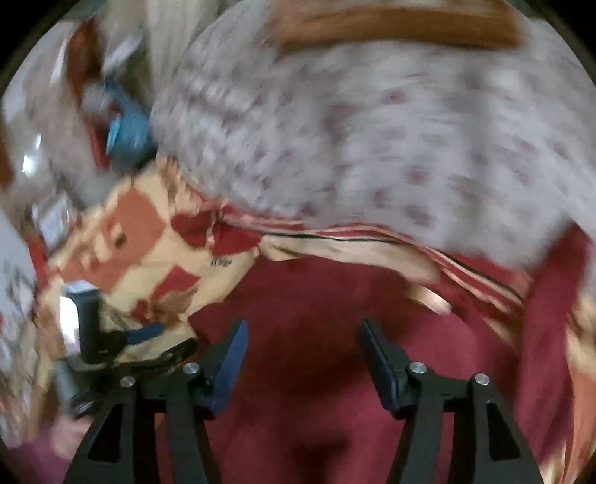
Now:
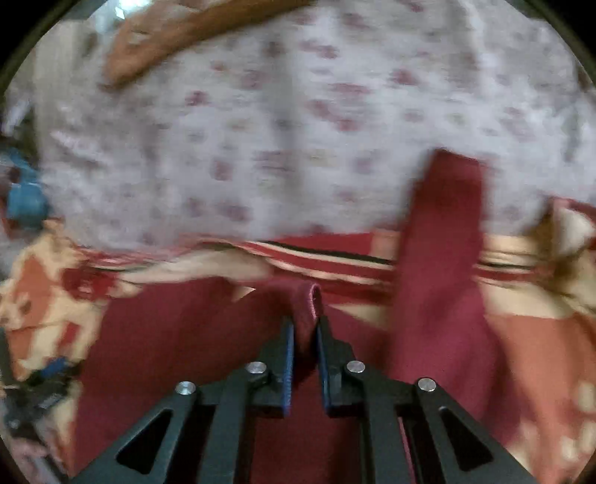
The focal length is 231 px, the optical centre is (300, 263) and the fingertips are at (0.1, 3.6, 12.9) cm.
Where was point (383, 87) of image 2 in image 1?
[548, 154]
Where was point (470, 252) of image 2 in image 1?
[567, 304]
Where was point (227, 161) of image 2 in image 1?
[421, 169]
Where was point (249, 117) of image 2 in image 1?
[446, 137]
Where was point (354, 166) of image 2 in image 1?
[518, 214]
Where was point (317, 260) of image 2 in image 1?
[477, 280]
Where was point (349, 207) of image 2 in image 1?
[507, 245]
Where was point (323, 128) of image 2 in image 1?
[504, 173]
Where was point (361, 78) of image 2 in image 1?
[535, 140]
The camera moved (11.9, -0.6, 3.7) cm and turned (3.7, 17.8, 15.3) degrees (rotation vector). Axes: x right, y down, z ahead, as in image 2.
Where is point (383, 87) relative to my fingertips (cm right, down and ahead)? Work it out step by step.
In image 1: (548, 154)
Lens distortion: too large to triangulate
Depth by eye ≈ 18.6 cm
Right of the camera ≈ 9.1 cm
Down from the camera ≈ -19.4 cm
Offset = (right, down, depth) − fingertips = (9.1, -19.4, 18.6) − (0.1, 3.6, 12.9) = (9.0, -23.0, 5.7) cm
Would the fingertips close on that exact spot? no
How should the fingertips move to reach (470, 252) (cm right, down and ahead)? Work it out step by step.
In image 1: (567, 304)
Lens distortion: too large to triangulate
Depth by eye ≈ 20.3 cm
Right of the camera ≈ 18.7 cm
Down from the camera ≈ -1.2 cm
Offset = (right, down, depth) − fingertips = (18.7, -1.2, 20.3) − (0.1, 3.6, 12.9) = (18.6, -4.8, 7.4) cm
Would the fingertips close on that exact spot? no
